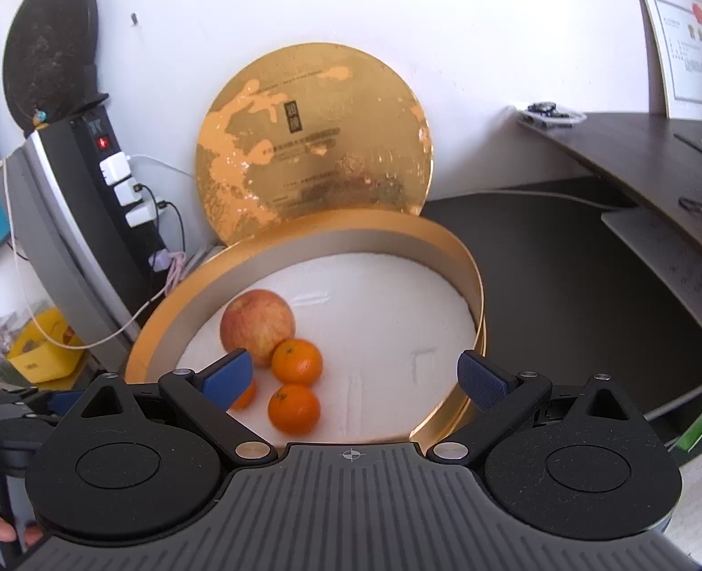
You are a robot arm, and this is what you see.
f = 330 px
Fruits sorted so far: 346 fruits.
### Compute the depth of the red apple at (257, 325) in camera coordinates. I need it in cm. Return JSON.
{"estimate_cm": 31.0}

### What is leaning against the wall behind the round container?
A round gold lid

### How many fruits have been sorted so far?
So far, 346 fruits have been sorted.

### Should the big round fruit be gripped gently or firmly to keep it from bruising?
Gently

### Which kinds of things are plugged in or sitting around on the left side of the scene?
White plugs, cables, a yellow container

